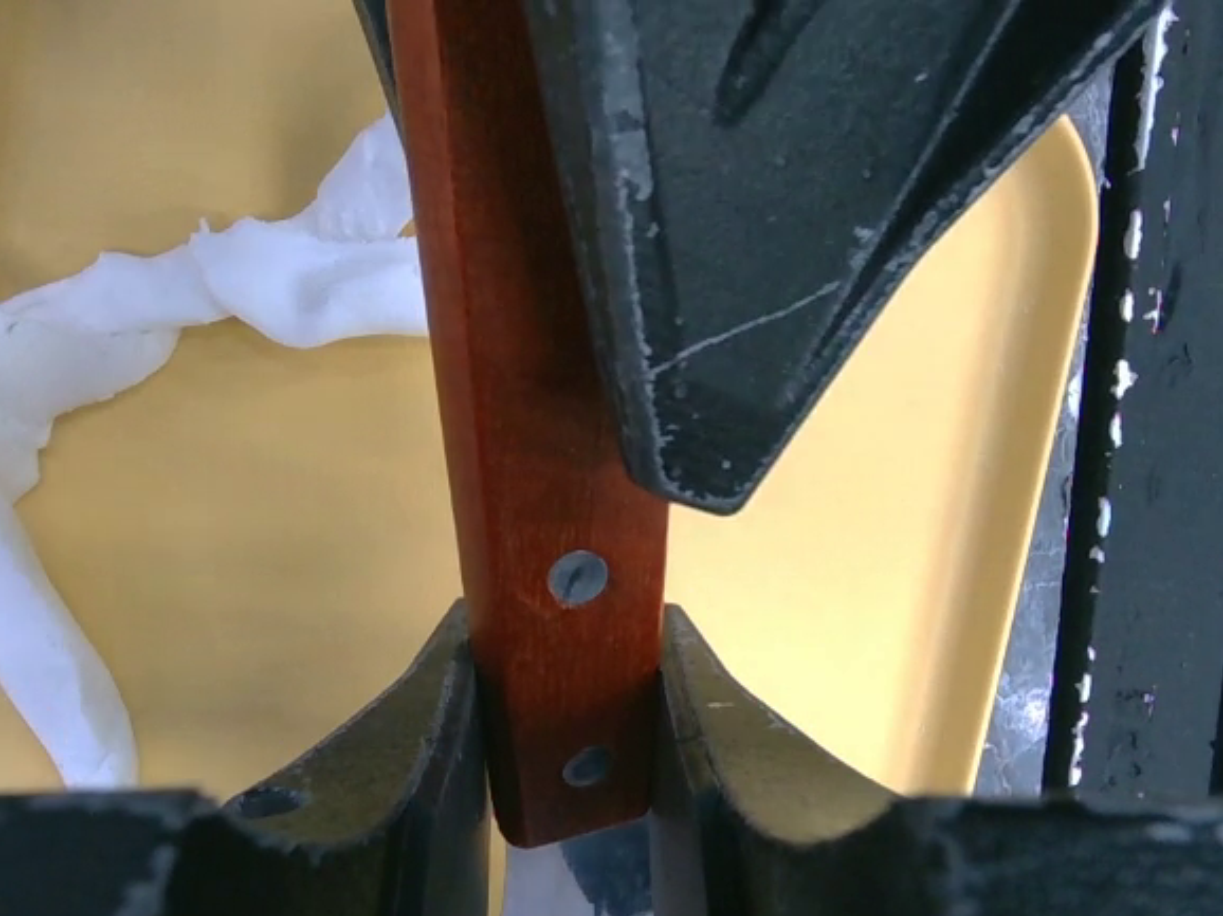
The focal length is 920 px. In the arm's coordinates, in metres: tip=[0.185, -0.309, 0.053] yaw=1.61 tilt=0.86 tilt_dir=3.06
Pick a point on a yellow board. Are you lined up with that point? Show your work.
Yellow board: at (238, 519)
Where the gripper would land if lowered straight down: (574, 624)
Gap right in the picture ≈ -0.061 m
Gap up in the picture ≈ 0.016 m
Picture right, in the arm's axes = (cos(yaw), sin(yaw)) = (cos(1.61), sin(1.61)) = (-0.039, 0.999)
Picture up, in the arm's axes = (-sin(yaw), cos(yaw)) = (-0.999, -0.039)
Move = gap right × picture right + gap up × picture up = -0.061 × (-0.039, 0.999) + 0.016 × (-0.999, -0.039) = (-0.014, -0.062) m
Goal = tip + move = (0.185, -0.309) + (-0.014, -0.062) = (0.171, -0.371) m
Length of the move = √((-0.014)² + (-0.062)²) = 0.064 m
Lined up (within 0.02 m)? 0.064 ≥ 0.02, so no
